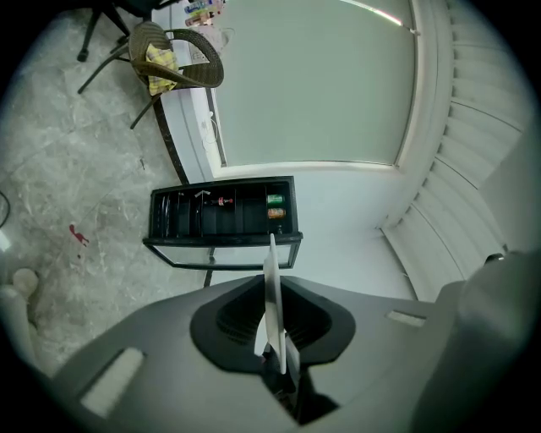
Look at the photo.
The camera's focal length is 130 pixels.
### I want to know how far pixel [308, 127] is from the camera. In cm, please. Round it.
101 cm.

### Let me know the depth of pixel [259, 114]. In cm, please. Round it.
94 cm.

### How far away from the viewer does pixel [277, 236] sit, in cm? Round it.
68 cm.

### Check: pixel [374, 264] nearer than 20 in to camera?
No.

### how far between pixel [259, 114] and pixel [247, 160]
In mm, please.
454 mm.

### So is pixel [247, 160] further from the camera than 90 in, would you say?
No.

